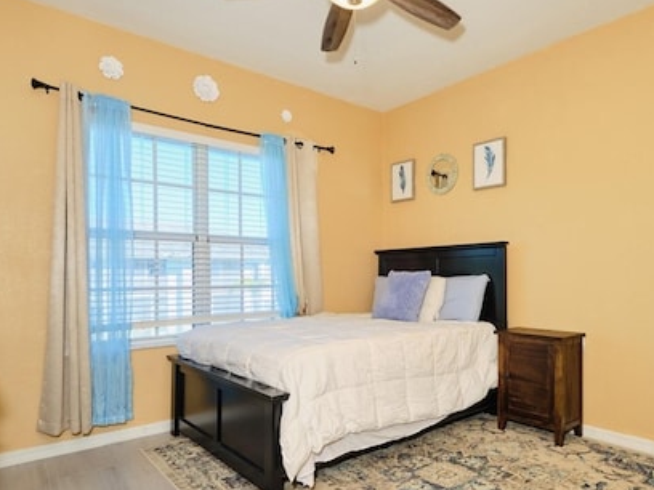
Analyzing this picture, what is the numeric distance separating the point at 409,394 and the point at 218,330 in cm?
137

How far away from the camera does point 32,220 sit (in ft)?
10.2

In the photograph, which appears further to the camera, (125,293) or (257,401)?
(125,293)

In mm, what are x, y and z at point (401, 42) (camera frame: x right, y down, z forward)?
(576, -1500, 3440)

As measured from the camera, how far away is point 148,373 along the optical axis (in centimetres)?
342

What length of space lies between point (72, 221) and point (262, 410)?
1.79 metres

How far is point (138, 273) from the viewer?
344 cm

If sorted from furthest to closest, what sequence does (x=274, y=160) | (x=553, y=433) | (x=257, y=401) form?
(x=274, y=160) → (x=553, y=433) → (x=257, y=401)

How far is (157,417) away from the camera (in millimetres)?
3429

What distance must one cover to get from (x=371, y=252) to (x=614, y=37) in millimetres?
2741

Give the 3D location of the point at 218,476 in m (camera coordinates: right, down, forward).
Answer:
(-0.60, 1.32, 2.58)

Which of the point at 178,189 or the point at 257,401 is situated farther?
the point at 178,189

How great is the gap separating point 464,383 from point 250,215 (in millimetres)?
2222

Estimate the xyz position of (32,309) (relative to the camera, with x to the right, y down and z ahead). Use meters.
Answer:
(-1.82, 0.42, 3.06)

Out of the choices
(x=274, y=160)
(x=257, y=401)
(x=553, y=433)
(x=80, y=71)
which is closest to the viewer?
(x=257, y=401)

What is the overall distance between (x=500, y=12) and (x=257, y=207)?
2.36 meters

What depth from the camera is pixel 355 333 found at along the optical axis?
2.83 meters

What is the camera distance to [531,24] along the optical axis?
10.2 ft

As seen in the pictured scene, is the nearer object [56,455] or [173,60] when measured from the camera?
[56,455]

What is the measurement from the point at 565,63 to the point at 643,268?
161cm

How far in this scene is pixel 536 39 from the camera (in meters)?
3.28

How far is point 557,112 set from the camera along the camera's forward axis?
10.8 feet

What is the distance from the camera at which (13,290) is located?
9.90 feet
